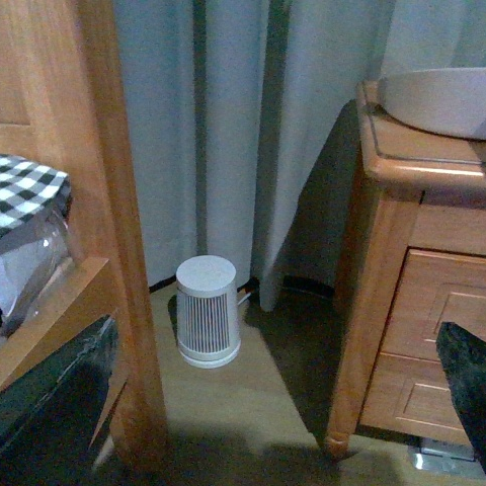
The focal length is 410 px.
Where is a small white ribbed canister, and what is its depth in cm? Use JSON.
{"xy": [209, 309], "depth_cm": 74.7}
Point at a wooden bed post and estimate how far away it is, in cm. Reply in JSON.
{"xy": [114, 233], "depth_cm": 38.6}
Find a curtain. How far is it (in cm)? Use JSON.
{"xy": [222, 133], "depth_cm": 73.2}
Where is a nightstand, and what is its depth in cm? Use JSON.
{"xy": [423, 285], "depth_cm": 42.1}
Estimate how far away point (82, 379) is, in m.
0.08
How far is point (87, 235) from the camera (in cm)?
38.4
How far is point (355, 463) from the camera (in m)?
0.61
